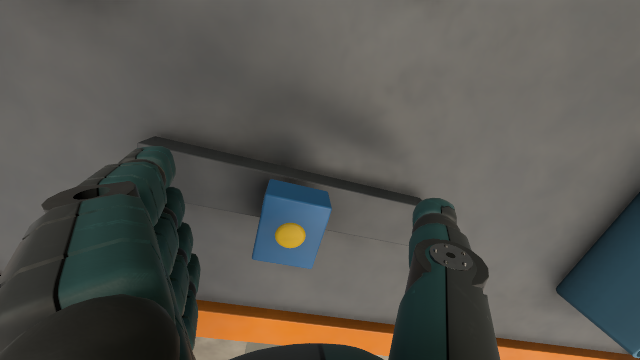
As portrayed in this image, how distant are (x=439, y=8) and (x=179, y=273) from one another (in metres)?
0.269

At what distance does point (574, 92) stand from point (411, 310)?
29.0cm

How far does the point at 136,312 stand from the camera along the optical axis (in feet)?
0.140

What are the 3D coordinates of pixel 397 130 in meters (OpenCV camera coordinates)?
(0.077, -0.049, 0.230)

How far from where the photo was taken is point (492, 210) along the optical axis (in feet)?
0.909

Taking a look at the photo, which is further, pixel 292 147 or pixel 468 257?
pixel 292 147

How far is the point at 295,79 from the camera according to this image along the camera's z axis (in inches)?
8.10

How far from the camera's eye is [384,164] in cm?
24.4

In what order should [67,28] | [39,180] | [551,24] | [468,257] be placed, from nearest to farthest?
[468,257] → [67,28] → [551,24] → [39,180]

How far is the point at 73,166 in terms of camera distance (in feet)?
0.727

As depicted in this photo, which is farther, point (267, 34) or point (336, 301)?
point (336, 301)

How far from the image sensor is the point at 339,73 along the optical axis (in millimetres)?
206

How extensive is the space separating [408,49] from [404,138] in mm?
79

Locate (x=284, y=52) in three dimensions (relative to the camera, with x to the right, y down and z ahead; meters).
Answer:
(-0.030, -0.108, 0.197)

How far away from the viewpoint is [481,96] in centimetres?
22.3

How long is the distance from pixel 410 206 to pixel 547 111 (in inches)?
6.58

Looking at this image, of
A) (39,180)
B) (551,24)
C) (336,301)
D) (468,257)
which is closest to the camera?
(468,257)

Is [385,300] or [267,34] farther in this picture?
[385,300]

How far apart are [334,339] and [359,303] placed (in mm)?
63

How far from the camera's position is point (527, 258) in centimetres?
31.2

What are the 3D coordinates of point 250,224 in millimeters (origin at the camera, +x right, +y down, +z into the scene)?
(-78, 50, 261)

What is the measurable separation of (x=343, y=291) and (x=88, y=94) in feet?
1.113

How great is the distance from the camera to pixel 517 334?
0.378m
